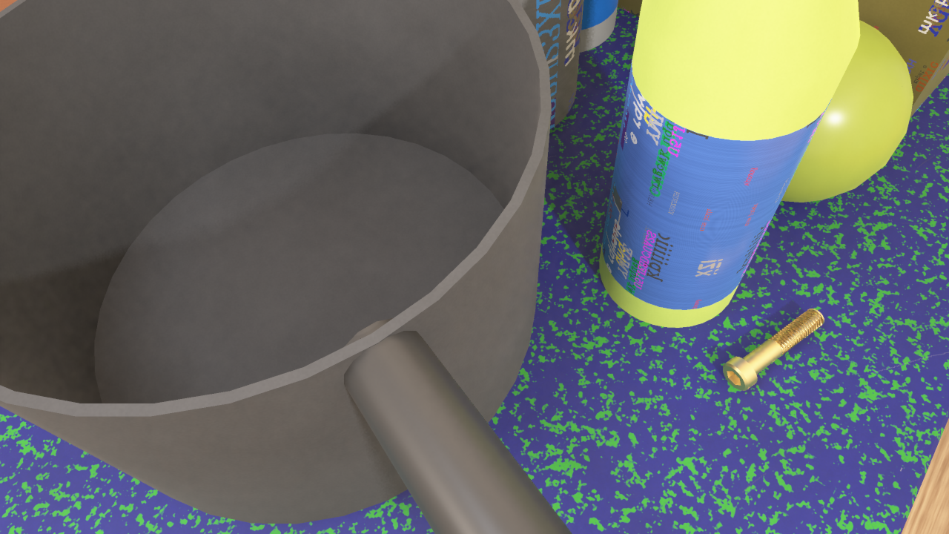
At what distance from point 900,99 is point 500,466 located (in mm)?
227

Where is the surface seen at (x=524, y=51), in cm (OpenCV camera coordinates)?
(1.6, -7.0, 22.1)

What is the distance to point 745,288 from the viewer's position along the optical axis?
290 millimetres

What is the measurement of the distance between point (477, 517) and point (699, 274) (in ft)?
0.499

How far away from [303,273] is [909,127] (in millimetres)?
298

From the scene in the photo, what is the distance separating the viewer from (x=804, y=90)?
0.176 m

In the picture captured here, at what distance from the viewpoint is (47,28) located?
0.817 feet

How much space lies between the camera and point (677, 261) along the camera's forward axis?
0.243m

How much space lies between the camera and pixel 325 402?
0.545 ft

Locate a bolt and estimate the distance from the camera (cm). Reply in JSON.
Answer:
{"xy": [770, 350], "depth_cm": 26.3}

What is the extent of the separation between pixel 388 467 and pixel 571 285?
0.116m

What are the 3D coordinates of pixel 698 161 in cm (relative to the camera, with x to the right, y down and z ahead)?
(6.6, -3.1, 20.1)

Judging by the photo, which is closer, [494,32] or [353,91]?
[494,32]

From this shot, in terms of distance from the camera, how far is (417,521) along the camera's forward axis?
0.246 m

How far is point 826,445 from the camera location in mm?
252

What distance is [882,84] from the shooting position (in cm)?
25.7

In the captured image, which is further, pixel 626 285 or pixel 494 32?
pixel 626 285

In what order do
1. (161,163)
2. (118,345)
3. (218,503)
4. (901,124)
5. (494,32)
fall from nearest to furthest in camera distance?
1. (218,503)
2. (494,32)
3. (901,124)
4. (118,345)
5. (161,163)
